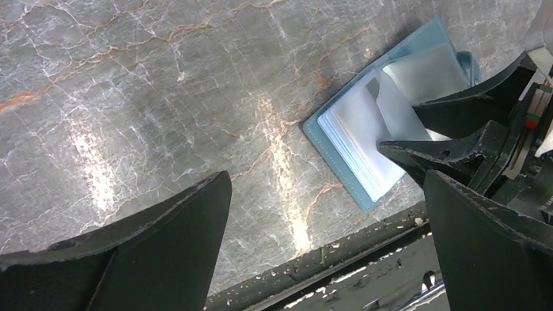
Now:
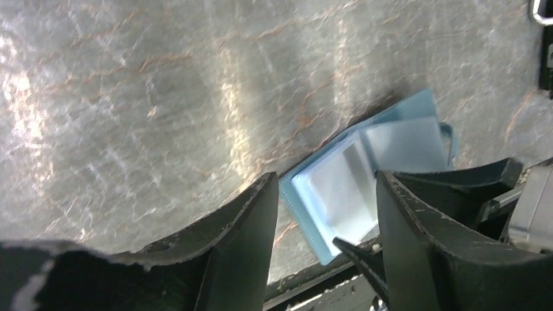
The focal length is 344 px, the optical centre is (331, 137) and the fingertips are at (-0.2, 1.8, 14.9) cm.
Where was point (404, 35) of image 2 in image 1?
out of view
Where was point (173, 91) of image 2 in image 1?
[198, 57]
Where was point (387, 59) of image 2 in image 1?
[395, 21]
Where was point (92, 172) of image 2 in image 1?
[134, 133]
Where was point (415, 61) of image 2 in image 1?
[424, 21]
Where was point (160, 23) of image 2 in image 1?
out of view
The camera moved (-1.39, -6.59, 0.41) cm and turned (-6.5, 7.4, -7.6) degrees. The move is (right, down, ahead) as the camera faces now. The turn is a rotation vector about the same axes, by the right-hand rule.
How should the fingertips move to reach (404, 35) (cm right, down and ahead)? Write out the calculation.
In image 1: out of view, so can't triangulate
Depth ≈ 29.8 cm
Right of the camera = (x − centre x) × depth ÷ focal length = (404 − 331) × 29.8 ÷ 344 = 6.3 cm
Down from the camera = (y − centre y) × depth ÷ focal length = (35 − 137) × 29.8 ÷ 344 = -8.8 cm
From the fingertips = (right, down, depth) − fingertips = (6.3, -8.8, 29.8) − (-0.2, 1.8, 14.9) = (6.5, -10.6, 14.9) cm
Between the fingers? no
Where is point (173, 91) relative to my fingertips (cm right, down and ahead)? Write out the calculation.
In image 1: (198, 57)
Lens distortion: small
Without the rotation = (198, 57) rotated by (6.5, -7.4, 7.6) degrees = (154, -14)
Disparity in y = -14 − 91 = -105 px
Pixels from centre = -14 − 137 = -151 px
Depth = (focal length × move down − pixels from centre × move ahead) ÷ disparity = (344 × (-6.59) − (-151) × 0.41) ÷ (-105) = (-2266.96 − (-61.91)) ÷ (-105) = -2205.05 ÷ (-105) = 21.0 cm
Right of the camera = (x − centre x) × depth ÷ focal length = (173 − 331) × 21.0 ÷ 344 = -9.6 cm
Down from the camera = (y − centre y) × depth ÷ focal length = (91 − 137) × 21.0 ÷ 344 = -2.8 cm
From the fingertips = (right, down, depth) − fingertips = (-9.6, -2.8, 21.0) − (-0.2, 1.8, 14.9) = (-9.4, -4.6, 6.1) cm
Between the fingers? no
